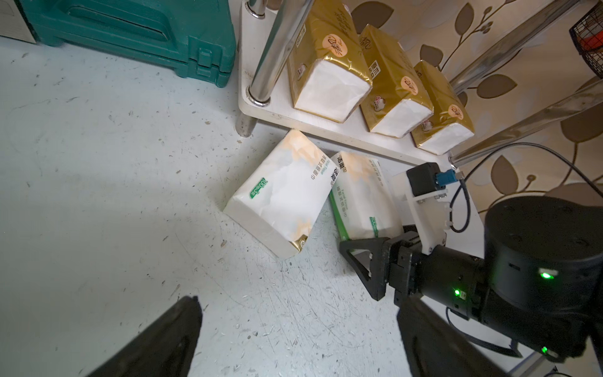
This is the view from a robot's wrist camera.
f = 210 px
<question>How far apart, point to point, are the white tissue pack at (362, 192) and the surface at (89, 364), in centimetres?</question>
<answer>30</answer>
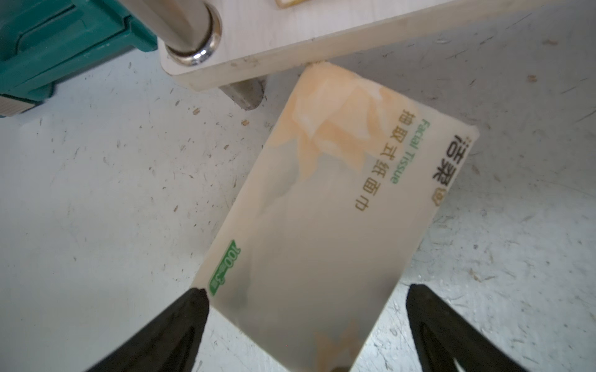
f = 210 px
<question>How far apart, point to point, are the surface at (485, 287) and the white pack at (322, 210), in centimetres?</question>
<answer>13</answer>
